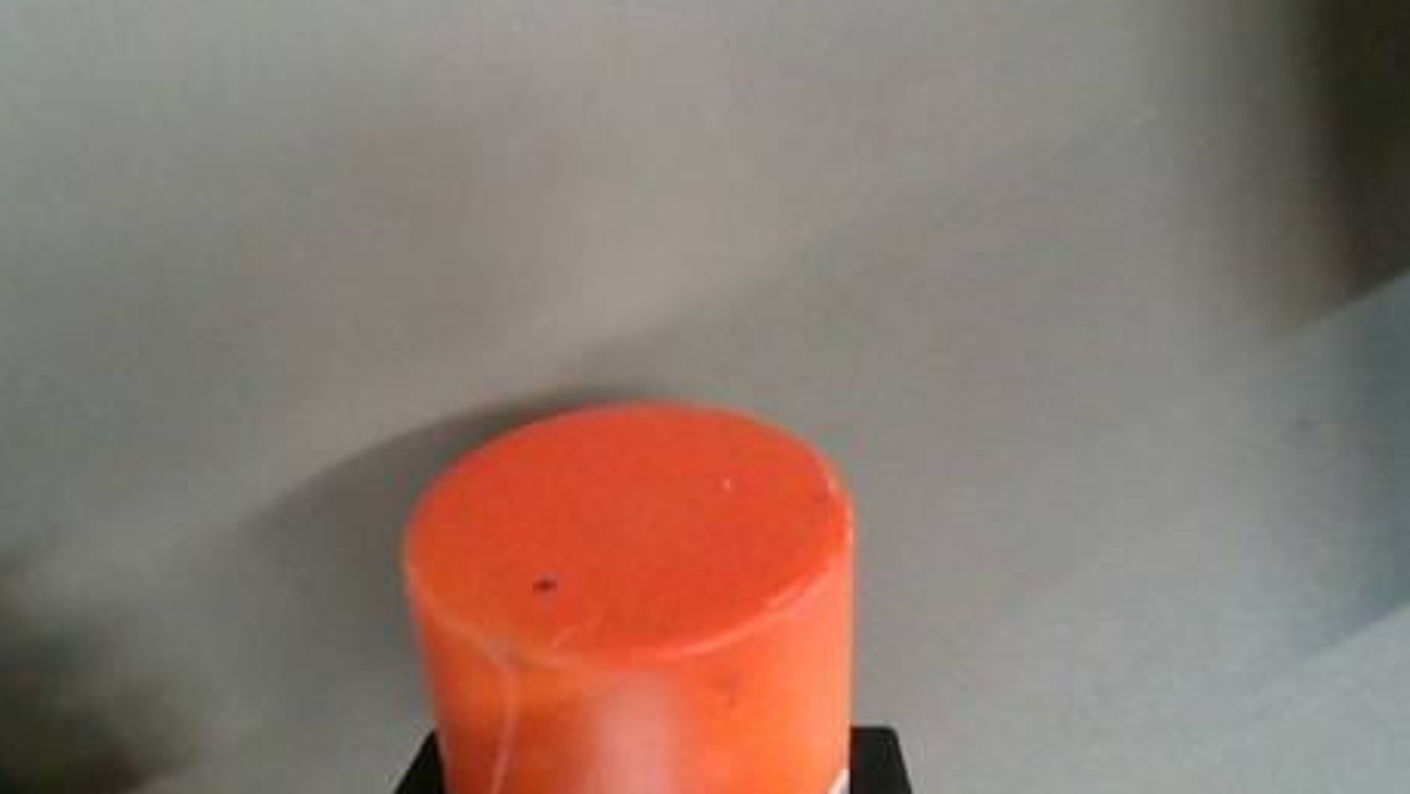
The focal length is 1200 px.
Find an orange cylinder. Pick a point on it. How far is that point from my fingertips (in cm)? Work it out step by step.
Where the fingertips would meet: at (664, 790), depth ≈ 16.4 cm
Orange cylinder: at (629, 573), depth ≈ 11.8 cm
Ahead = object depth − fingertip depth = 11.8 − 16.4 = -4.6 cm
Right of the fingertips ≈ 0.0 cm
Down from the fingertips ≈ -3.9 cm
Straight-line distance = √(ahead² + right² + down²) = √((-4.6)² + 0.0² + (-3.9)²) = 6.0 cm
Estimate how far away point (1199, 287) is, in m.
0.188
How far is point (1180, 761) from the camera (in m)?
0.226
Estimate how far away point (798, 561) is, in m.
0.120
